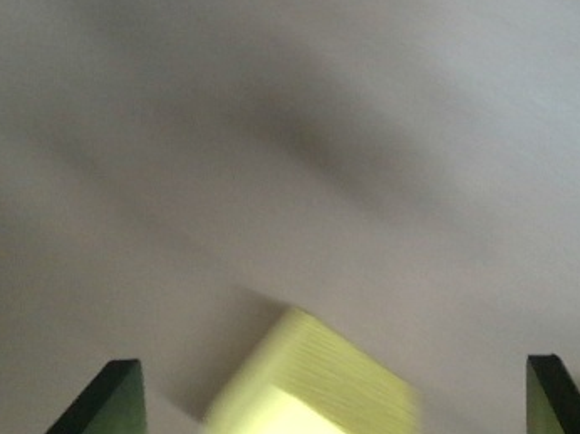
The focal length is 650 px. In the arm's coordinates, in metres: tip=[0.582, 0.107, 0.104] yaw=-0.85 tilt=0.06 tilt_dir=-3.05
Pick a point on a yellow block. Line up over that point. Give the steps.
Yellow block: pixel (314, 428)
Going straight down, the gripper lands at: (359, 230)
Error right in the image ≈ -0.014 m
Error up in the image ≈ -0.054 m
Image right, in the arm's axes = (cos(yaw), sin(yaw)) = (cos(-0.85), sin(-0.85)) = (0.660, -0.751)
Image up, in the arm's axes = (-sin(yaw), cos(yaw)) = (0.751, 0.660)
Move = error right · image right + error up · image up = -0.014 · (0.660, -0.751) + (-0.054) · (0.751, 0.660) = (-0.050, -0.025) m
New position = tip + move = (0.582, 0.107) + (-0.050, -0.025) = (0.532, 0.082) m
Distance to move = √((-0.050)² + (-0.025)²) = 0.056 m
Lined up to begin with (within 0.02 m)? 0.056 ≥ 0.02, so no
